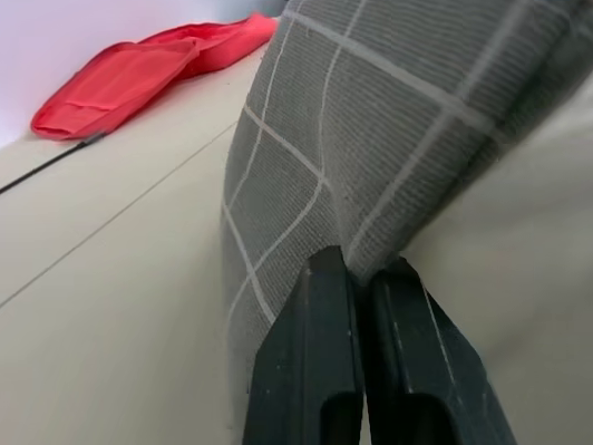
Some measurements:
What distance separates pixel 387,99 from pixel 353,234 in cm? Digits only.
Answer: 2.5
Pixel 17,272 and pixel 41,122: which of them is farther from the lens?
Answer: pixel 41,122
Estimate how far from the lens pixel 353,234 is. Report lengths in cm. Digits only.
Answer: 7.7
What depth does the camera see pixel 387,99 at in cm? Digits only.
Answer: 7.9
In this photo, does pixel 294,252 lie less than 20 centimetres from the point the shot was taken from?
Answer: yes
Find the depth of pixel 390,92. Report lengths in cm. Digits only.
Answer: 7.9
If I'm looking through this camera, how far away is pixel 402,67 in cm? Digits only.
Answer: 7.8
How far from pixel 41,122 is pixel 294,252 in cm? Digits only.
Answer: 59.2
